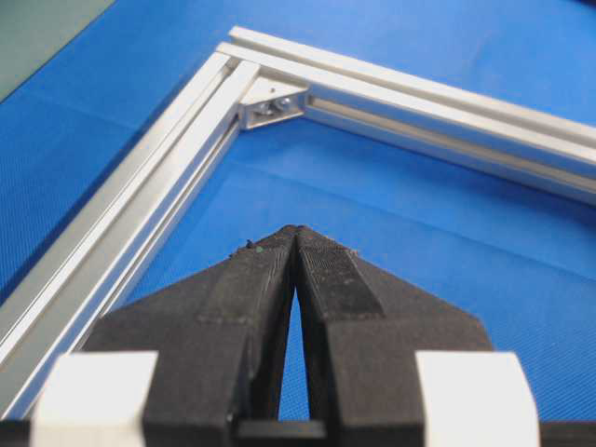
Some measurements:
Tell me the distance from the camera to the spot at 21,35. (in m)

0.380

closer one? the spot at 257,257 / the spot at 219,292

spot at 219,292

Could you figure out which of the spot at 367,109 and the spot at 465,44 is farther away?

spot at 465,44

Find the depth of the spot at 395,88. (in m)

0.328

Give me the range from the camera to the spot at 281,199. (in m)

0.304

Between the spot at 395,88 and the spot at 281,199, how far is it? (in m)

0.092

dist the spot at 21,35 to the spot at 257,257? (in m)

0.336

